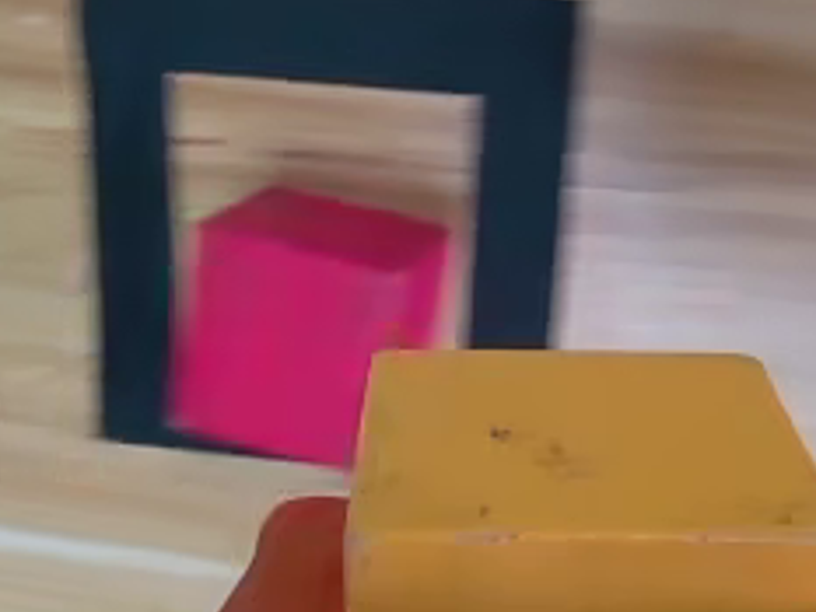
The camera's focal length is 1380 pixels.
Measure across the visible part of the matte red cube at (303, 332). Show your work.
Physical span: about 5.2 cm
Edges: (276, 451), (335, 199)
Span in pixels = sqrt((335 - 276)^2 + (451 - 199)^2) = 259 px
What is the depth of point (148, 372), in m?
0.301
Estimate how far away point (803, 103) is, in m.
0.255
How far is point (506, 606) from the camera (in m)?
0.118
